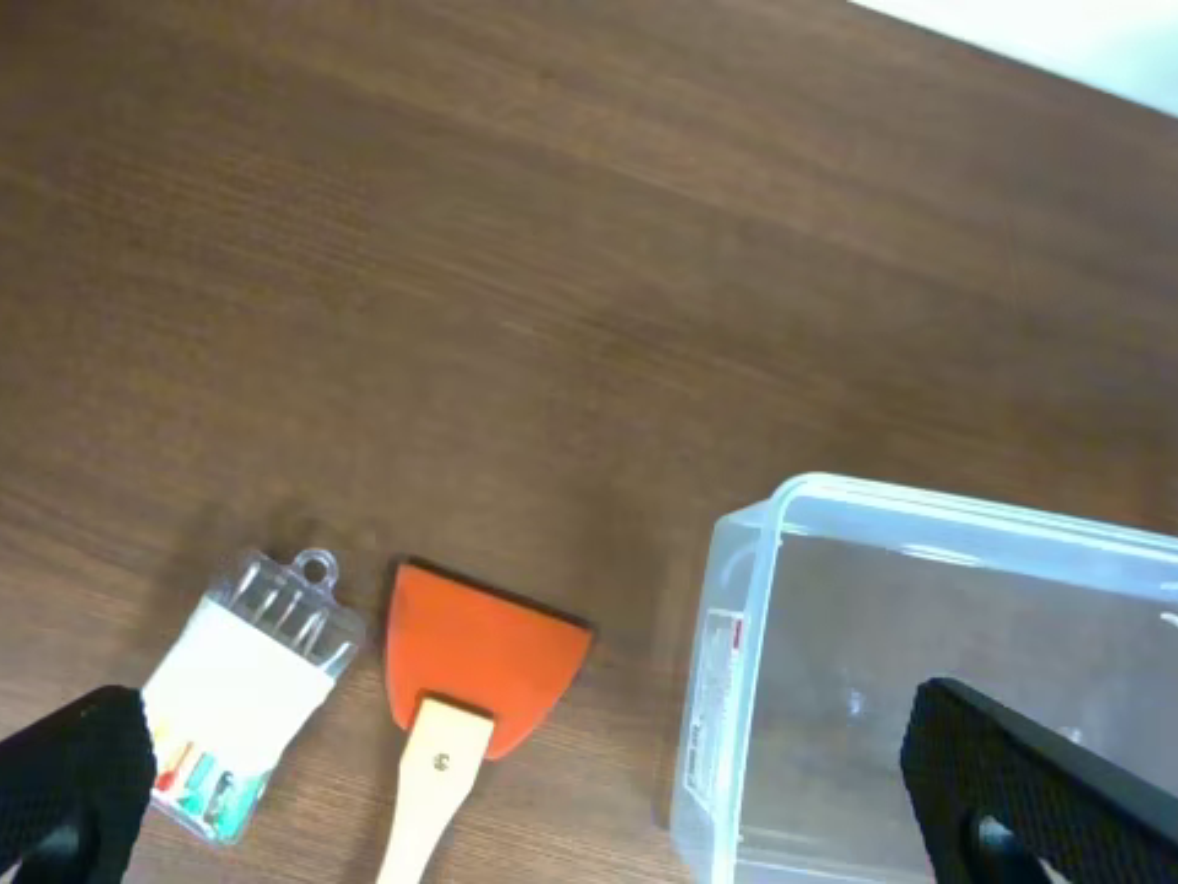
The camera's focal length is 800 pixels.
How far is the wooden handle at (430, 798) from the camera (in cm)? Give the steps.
Physical size ≈ 2.7 cm
Endpoints: (399, 788), (457, 807)
Apparent size = √((457 - 399)² + (807 - 788)²) = 61 px
Distance = focal length × physical size / apparent size = 800 × 2.7 / 61 = 35.4 cm
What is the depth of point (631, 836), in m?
0.37
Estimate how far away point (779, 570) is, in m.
0.40
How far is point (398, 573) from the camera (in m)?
0.37
